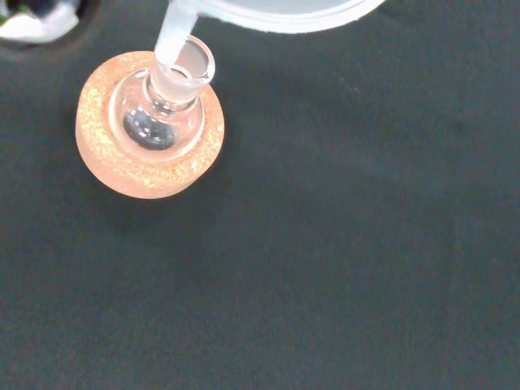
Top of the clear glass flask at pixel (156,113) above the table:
0.091 m.
